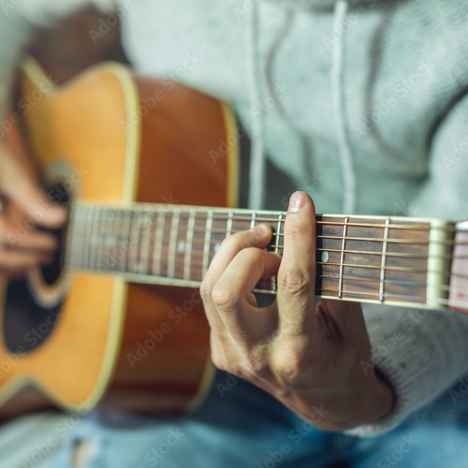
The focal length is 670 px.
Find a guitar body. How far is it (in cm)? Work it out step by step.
Pixel: (94, 307)
Edge pixels: (35, 405), (153, 80)
Span in pixels = sqrt((153 - 35)**2 + (405 - 80)**2) = 346 px
Physical span ~ 34.8 cm
Distance from the camera = focal length * physical span / span in pixels = 670 * 34.8 / 346 = 67.4 cm
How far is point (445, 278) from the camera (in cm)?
42.6
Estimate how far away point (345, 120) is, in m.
0.551
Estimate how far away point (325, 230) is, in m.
0.451
